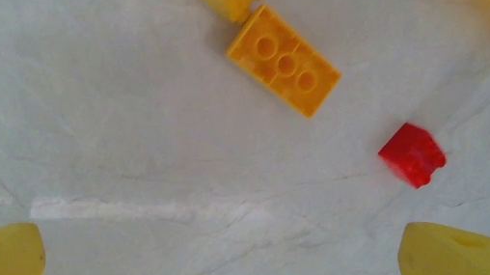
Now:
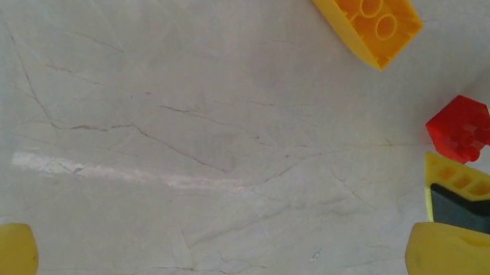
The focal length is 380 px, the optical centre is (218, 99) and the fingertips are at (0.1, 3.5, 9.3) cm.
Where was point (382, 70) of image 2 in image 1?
[312, 118]
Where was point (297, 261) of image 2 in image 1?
out of view
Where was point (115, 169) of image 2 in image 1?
[82, 235]
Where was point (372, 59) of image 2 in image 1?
[299, 111]
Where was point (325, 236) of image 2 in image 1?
[298, 269]
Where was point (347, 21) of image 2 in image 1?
[266, 84]
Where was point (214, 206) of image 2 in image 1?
[182, 256]
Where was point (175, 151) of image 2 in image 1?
[135, 212]
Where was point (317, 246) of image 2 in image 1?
out of view
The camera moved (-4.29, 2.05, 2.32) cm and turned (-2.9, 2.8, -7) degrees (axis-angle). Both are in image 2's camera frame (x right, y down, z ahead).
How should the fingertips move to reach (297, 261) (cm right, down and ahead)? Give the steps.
In image 1: out of view, so can't triangulate
Depth ≈ 25.6 cm
Right of the camera = (x − centre x) × depth / focal length = (297 − 218) × 25.6 / 380 = 5.3 cm
Down from the camera = (y − centre y) × depth / focal length = (261 − 99) × 25.6 / 380 = 10.9 cm
From the fingertips = (right, down, depth) − fingertips = (5.3, 10.9, 25.6) − (0.1, 3.5, 9.3) = (5.2, 7.4, 16.3) cm
Is that point where the fingertips would close? no
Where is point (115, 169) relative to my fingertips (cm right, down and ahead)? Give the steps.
In image 1: (82, 235)
Lens distortion: small
Without the rotation = (82, 235) rotated by (2.9, -2.8, 7) degrees = (48, 198)
Shift in x = 48 − 115 = -67 px
Pixels from centre = 48 − 218 = -170 px
Depth = (focal length × move right − pixels from centre × move ahead) / shift = (380 × (-4.29) − (-170) × 2.32) / (-67) = (-1630.2 − (-394.4)) / (-67) = -1235.8 / (-67) = 18.4 cm
Right of the camera = (x − centre x) × depth / focal length = (115 − 218) × 18.4 / 380 = -5.0 cm
Down from the camera = (y − centre y) × depth / focal length = (169 − 99) × 18.4 / 380 = 3.4 cm
From the fingertips = (right, down, depth) − fingertips = (-5.0, 3.4, 18.4) − (0.1, 3.5, 9.3) = (-5.1, -0.1, 9.1) cm
Is that point where the fingertips would close? no
